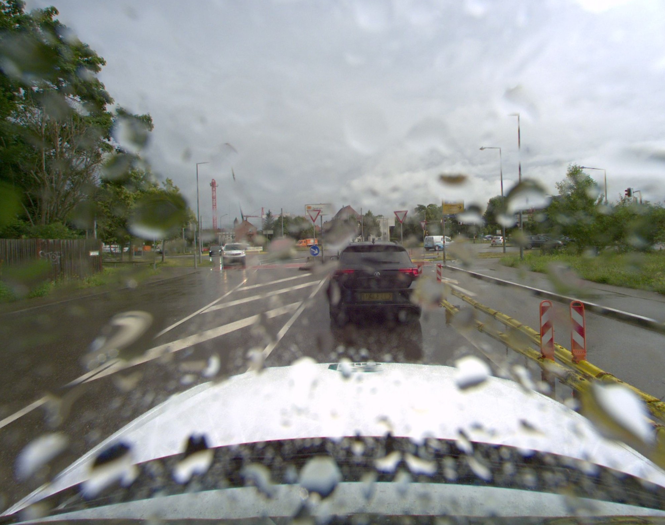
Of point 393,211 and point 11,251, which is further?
point 393,211

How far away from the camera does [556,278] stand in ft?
35.1

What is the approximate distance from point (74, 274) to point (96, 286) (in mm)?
972

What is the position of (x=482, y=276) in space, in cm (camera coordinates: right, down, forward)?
(612, 57, 1280)

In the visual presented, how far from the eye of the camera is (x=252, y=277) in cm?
1624

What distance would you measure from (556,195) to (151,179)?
42.6 meters

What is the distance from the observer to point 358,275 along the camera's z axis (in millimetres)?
5795

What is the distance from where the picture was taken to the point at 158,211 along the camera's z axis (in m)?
33.8

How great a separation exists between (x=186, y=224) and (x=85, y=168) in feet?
65.0

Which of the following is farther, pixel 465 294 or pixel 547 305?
pixel 465 294

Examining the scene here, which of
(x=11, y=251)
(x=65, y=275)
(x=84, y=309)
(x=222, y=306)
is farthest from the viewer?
(x=84, y=309)

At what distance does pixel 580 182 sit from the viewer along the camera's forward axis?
20205mm

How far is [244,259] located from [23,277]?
1691 centimetres

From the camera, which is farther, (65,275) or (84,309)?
(84,309)

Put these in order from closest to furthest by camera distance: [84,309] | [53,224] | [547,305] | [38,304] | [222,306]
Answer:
1. [547,305]
2. [222,306]
3. [38,304]
4. [53,224]
5. [84,309]

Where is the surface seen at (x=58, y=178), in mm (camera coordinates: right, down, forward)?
(-12344, -3772, 15150)

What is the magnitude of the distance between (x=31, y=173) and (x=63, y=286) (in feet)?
17.2

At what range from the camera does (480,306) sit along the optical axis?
281 inches

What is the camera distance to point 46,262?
13.2 m

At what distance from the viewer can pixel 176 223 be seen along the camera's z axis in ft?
113

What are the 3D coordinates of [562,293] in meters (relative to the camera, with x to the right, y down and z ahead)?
(5.96, 0.80, 8.05)

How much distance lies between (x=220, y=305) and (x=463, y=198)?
18328 mm

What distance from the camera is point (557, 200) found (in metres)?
21.1
